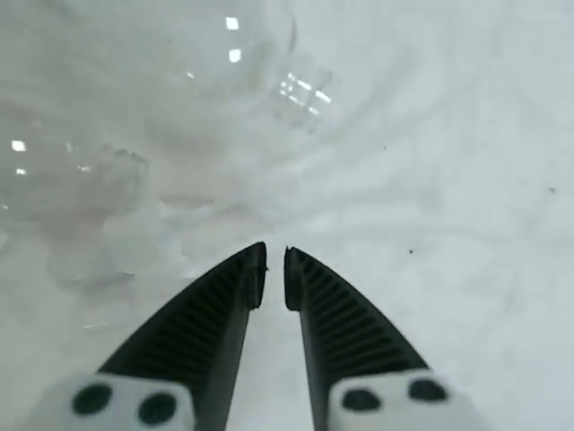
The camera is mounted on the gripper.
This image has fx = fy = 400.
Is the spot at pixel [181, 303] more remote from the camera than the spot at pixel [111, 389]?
yes
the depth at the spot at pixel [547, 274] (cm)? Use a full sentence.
The spot at pixel [547, 274] appears at a camera distance of 15.5 cm.
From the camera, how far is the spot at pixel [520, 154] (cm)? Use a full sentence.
In this image, the depth of the spot at pixel [520, 154] is roughly 14.1 cm.
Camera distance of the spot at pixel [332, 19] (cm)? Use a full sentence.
The estimated depth of the spot at pixel [332, 19] from the camera is 13.0 cm.
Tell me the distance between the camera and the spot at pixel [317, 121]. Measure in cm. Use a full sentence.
Looking through the camera, the spot at pixel [317, 121] is about 14.0 cm away.
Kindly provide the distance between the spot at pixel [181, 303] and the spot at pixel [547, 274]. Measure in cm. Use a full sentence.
The spot at pixel [181, 303] and the spot at pixel [547, 274] sit about 13.5 cm from each other.
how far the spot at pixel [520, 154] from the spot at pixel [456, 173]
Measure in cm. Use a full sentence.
From the spot at pixel [520, 154] to the spot at pixel [456, 173] it is 2.2 cm.
